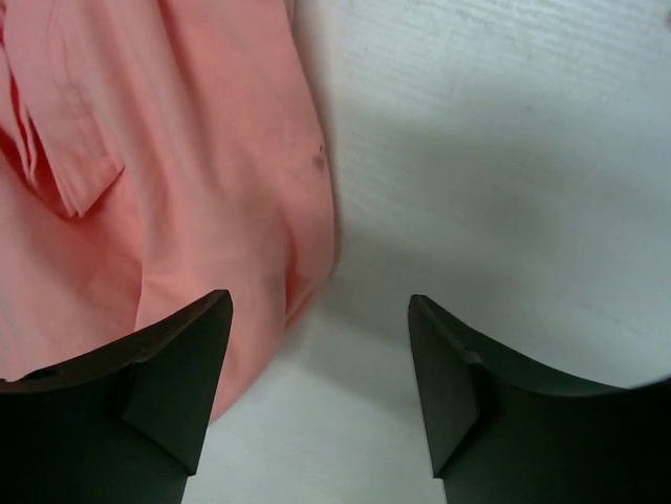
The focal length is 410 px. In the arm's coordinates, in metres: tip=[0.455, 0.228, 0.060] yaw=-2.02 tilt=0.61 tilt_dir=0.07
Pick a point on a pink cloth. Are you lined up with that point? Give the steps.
Pink cloth: at (164, 170)
Going straight down, the gripper lands at: (354, 261)
Gap right in the picture ≈ -0.090 m
Gap up in the picture ≈ 0.039 m
Picture right, in the arm's axes = (cos(yaw), sin(yaw)) = (cos(-2.02), sin(-2.02)) = (-0.434, -0.901)
Picture up, in the arm's axes = (-sin(yaw), cos(yaw)) = (0.901, -0.434)
Move = gap right · picture right + gap up · picture up = -0.090 · (-0.434, -0.901) + 0.039 · (0.901, -0.434) = (0.074, 0.064) m
Target = tip + move = (0.455, 0.228) + (0.074, 0.064) = (0.529, 0.292) m
Distance to move = √(0.074² + 0.064²) = 0.098 m
Lined up (within 0.02 m)? 0.098 ≥ 0.02, so no
